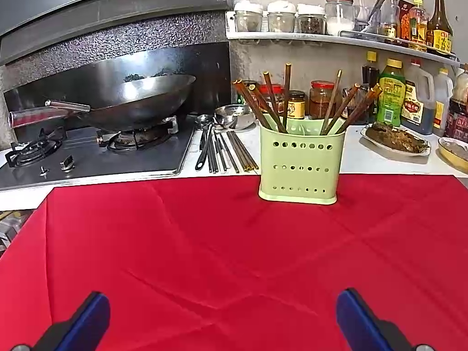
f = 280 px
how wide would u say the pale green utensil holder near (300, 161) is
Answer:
Approx. 13.2 cm.
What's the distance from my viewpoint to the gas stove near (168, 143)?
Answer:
Approx. 71.8 cm.
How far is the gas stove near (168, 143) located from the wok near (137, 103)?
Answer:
Approx. 16.5 cm.
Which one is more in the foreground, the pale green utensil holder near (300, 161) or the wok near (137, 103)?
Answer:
The pale green utensil holder.
